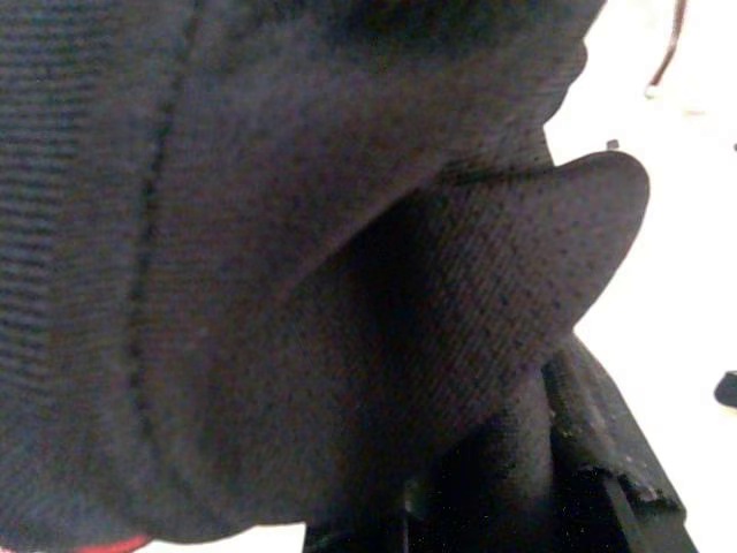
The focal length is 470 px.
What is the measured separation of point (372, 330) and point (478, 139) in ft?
0.085

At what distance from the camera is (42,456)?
57mm

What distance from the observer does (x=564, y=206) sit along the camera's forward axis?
55mm

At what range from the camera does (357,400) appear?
0.057m

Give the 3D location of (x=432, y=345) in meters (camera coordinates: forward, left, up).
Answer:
(0.054, -0.007, -0.008)

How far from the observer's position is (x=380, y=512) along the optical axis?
5.6cm

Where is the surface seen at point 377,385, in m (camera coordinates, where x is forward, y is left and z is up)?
(0.056, -0.001, -0.014)

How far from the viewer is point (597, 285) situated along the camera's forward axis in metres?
0.056

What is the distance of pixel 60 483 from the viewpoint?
58 mm

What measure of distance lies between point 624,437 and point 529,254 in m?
0.028

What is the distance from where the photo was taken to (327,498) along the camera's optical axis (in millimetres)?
57

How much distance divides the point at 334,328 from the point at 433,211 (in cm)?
1.9

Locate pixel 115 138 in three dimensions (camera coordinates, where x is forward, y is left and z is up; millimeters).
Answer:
(55, 30, 16)

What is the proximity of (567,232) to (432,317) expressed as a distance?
0.062 ft

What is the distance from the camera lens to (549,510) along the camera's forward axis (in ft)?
0.183

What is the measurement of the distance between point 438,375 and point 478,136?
0.093 ft

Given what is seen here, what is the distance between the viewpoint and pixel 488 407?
5.3 centimetres

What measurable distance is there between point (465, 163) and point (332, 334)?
0.026 metres
